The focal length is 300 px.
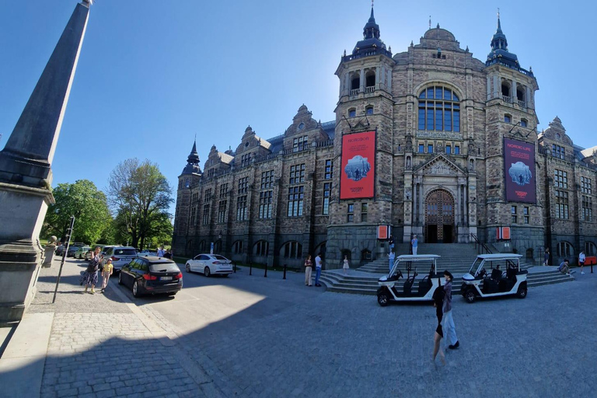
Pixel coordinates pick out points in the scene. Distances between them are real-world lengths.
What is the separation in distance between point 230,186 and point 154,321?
104 ft

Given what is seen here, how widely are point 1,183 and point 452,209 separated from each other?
26.7 metres

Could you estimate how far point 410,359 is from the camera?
6270mm

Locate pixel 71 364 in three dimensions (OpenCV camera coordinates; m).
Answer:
(-4.00, 2.91, 5.32)

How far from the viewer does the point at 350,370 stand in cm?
582

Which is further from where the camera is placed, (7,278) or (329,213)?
(329,213)

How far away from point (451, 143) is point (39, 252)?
27594 millimetres

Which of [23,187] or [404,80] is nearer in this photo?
[23,187]

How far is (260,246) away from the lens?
112 ft

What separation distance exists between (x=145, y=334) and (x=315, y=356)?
4.16m

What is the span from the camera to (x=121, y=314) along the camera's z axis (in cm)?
905

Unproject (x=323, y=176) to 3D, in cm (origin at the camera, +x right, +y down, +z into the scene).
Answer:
(254, -230, 3039)

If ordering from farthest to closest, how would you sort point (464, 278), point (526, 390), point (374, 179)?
point (374, 179) → point (464, 278) → point (526, 390)

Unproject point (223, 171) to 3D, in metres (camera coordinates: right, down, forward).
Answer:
(-10.72, -3.94, 43.22)

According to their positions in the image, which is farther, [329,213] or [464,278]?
[329,213]

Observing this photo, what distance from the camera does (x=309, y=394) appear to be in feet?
16.1

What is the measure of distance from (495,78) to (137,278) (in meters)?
31.1

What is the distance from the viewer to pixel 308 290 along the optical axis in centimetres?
1553

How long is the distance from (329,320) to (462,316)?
4191mm

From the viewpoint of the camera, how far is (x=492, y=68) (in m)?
26.7

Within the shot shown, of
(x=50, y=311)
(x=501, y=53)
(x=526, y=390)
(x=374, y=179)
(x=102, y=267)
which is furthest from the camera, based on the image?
(x=501, y=53)

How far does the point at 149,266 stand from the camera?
478 inches

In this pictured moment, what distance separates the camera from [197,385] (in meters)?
5.00
